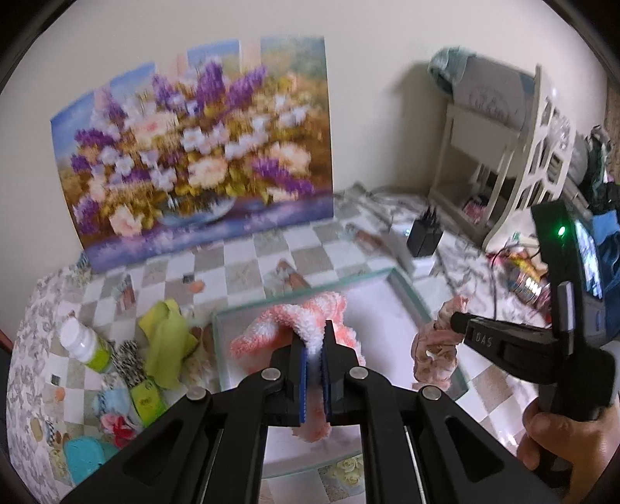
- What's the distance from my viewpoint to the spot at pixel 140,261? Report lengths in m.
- approx. 0.431 metres
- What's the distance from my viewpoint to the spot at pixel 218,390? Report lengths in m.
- approx. 0.269 metres
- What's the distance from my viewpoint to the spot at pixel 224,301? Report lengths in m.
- approx. 0.365 metres
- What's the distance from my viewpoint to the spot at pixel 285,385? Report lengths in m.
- approx. 0.078 metres
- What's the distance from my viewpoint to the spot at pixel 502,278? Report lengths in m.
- approx. 0.395 metres
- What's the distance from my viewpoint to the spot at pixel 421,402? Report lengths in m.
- approx. 0.063 metres
